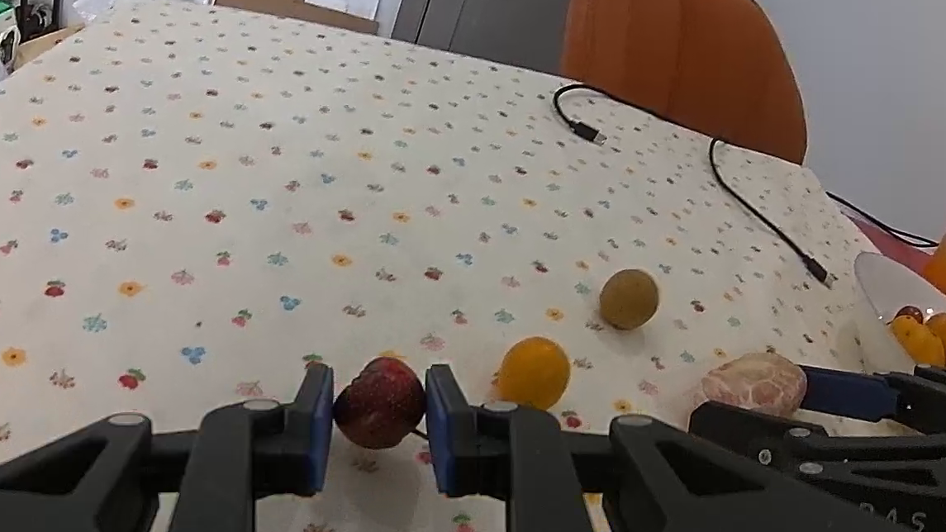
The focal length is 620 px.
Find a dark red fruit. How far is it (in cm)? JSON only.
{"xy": [382, 403], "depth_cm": 14.0}
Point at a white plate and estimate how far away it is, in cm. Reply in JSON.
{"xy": [886, 283], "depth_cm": 32.2}
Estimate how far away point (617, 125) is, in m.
0.47
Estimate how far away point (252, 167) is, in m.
0.28
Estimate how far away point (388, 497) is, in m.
0.16
